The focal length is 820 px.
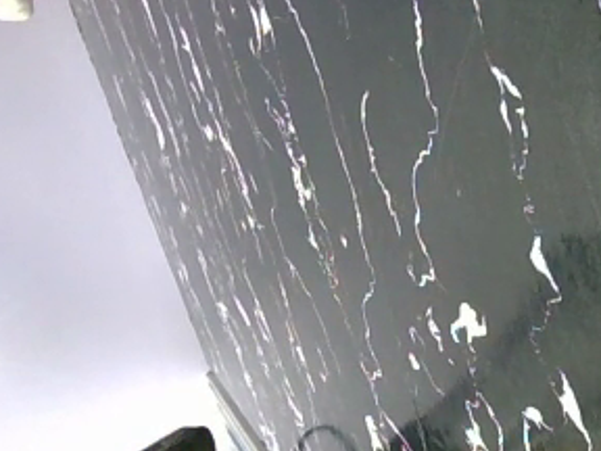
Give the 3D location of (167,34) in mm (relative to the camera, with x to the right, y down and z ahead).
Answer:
(-62, -91, 428)

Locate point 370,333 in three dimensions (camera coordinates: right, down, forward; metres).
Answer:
(0.025, 0.038, 0.288)

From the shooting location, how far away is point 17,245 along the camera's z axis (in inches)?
32.71

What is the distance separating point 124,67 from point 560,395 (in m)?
0.500

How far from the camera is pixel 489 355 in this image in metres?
0.199

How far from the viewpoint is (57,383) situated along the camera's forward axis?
0.877 m

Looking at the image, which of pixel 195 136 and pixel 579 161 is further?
pixel 195 136

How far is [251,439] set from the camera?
747mm

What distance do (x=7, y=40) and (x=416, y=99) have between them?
0.674 metres

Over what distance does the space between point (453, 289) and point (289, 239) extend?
0.148m

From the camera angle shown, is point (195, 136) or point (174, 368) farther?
point (174, 368)

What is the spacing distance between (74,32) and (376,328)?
1.976 feet

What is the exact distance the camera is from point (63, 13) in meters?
0.798

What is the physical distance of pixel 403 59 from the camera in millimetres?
189

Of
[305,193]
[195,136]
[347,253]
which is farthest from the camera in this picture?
[195,136]

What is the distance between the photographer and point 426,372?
0.247 m

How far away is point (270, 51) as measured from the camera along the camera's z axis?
0.916 feet

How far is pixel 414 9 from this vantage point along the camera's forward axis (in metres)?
0.175

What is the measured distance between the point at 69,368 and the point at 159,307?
0.108 metres

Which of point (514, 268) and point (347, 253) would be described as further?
point (347, 253)

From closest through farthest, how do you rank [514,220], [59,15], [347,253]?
[514,220], [347,253], [59,15]

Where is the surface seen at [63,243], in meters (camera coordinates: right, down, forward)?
(-0.225, 0.020, 0.843)

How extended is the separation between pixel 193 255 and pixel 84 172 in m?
0.227
